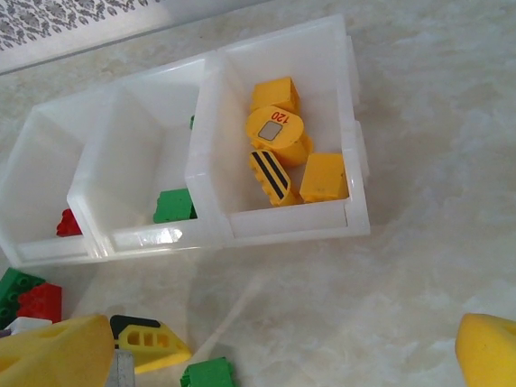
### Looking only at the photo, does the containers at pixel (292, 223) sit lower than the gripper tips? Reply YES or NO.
NO

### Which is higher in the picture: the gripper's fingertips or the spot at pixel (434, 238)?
the spot at pixel (434, 238)

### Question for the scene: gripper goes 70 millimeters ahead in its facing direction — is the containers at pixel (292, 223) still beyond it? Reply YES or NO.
YES

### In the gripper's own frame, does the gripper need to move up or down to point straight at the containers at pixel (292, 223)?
down

